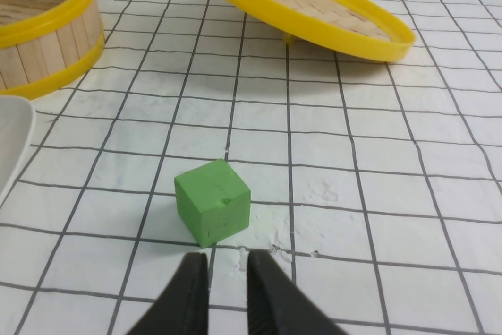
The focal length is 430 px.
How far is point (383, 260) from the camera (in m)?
0.265
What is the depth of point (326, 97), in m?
0.397
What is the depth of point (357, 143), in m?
0.348
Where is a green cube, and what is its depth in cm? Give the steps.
Pixel: (213, 201)
Endpoints: (197, 167), (230, 235)
Apparent size = sqrt((230 - 197)^2 + (235 - 167)^2) = 76 px
True size: about 4.8 cm
Distance = focal length * true size / apparent size = 430 * 4.8 / 76 = 27.2 cm
